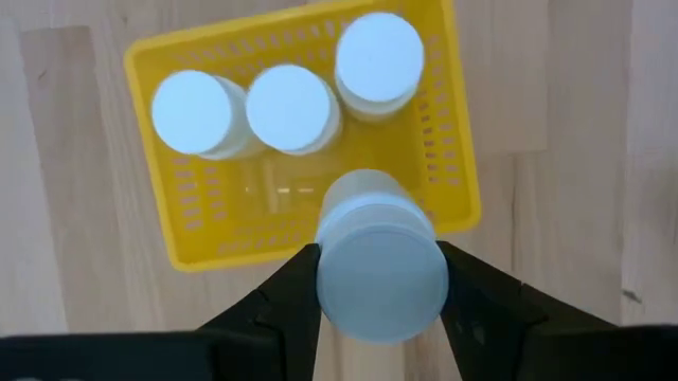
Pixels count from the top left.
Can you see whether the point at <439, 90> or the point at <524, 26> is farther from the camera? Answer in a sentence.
My answer is the point at <524, 26>.

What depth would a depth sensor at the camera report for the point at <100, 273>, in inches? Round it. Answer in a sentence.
The depth is 9 in.

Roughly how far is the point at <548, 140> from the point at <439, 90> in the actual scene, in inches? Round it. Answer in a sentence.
It's about 3 in.

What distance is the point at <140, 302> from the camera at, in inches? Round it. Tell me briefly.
9 in or so.

